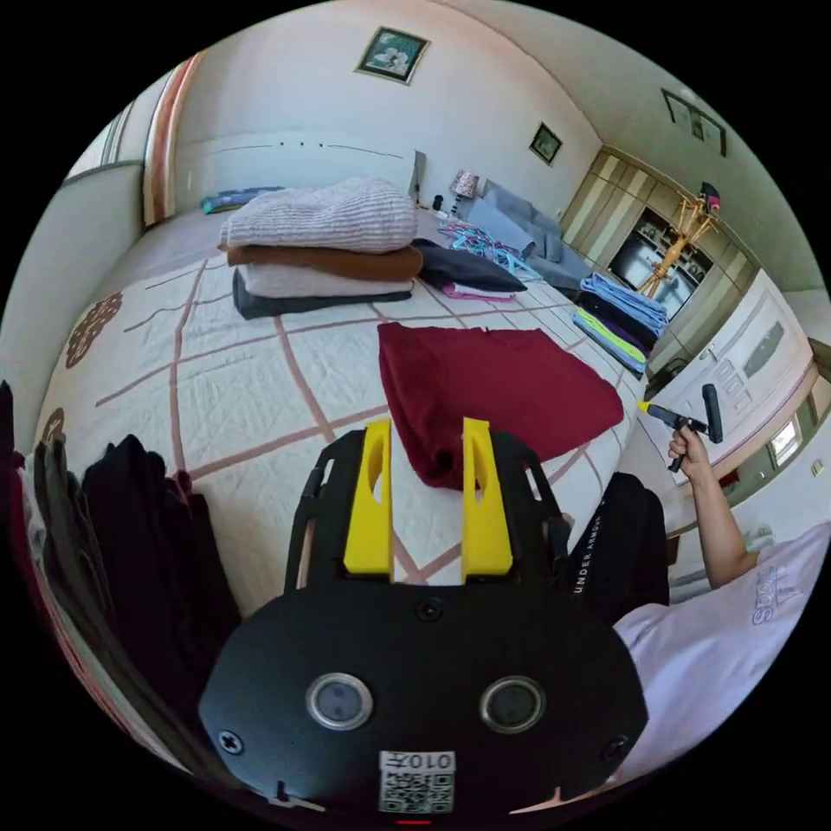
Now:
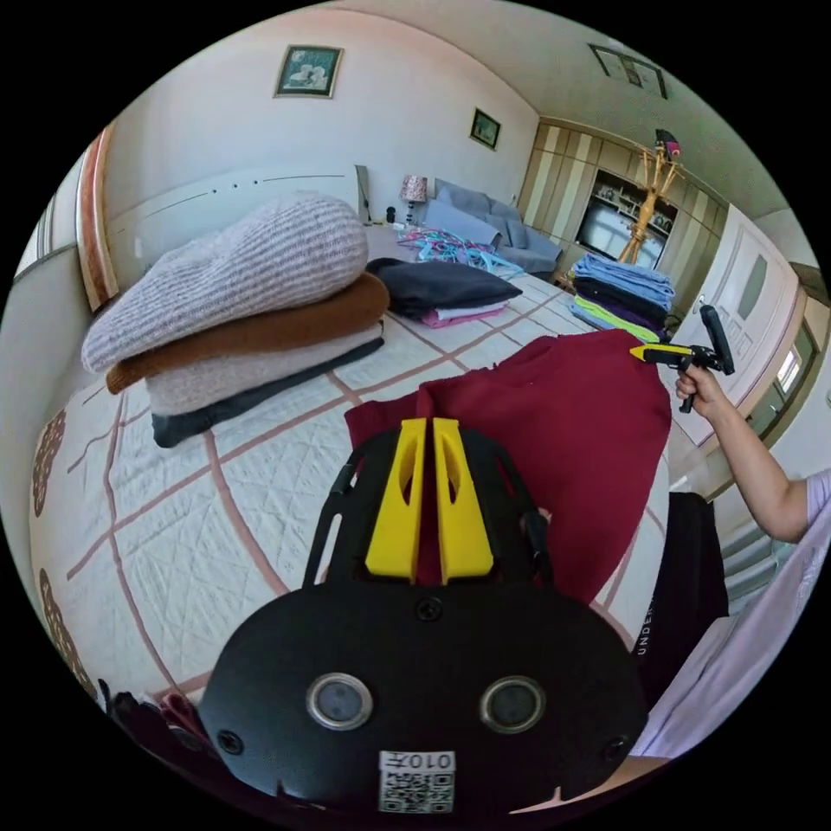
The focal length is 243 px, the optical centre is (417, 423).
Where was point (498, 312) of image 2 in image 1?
[504, 300]
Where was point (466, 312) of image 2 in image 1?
[477, 292]
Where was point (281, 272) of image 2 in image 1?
[363, 229]
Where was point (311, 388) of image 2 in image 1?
[356, 308]
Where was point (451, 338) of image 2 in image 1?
[461, 306]
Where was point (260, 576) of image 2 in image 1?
[301, 396]
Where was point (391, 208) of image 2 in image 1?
[439, 196]
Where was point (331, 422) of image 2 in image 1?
[368, 329]
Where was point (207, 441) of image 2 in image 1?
[276, 321]
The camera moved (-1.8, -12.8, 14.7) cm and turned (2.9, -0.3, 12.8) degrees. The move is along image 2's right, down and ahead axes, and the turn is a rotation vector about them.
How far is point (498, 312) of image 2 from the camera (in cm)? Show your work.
In image 1: (504, 300)
Lens distortion: too large to triangulate
Depth ~ 59.9 cm
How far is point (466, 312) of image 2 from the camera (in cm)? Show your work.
In image 1: (477, 292)
Lens distortion: too large to triangulate
Depth ~ 49.3 cm
